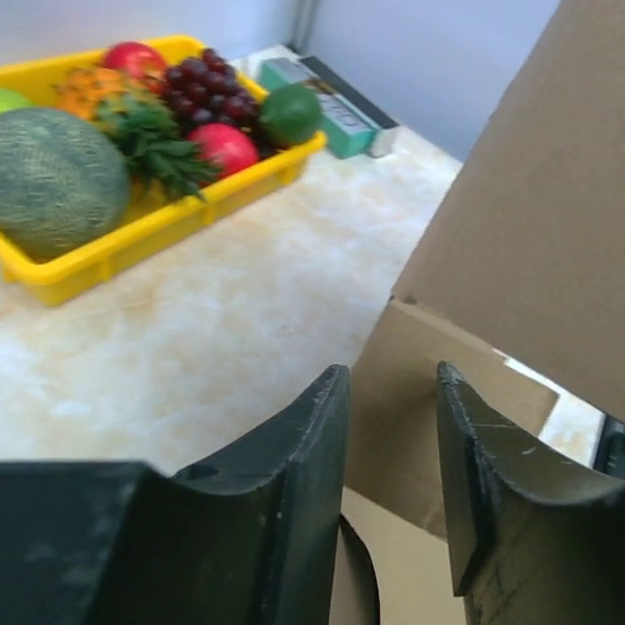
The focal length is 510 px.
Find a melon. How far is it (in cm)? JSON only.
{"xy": [45, 176], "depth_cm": 38.4}
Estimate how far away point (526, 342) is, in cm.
14.3
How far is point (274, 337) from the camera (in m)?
0.499
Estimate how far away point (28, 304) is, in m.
0.430
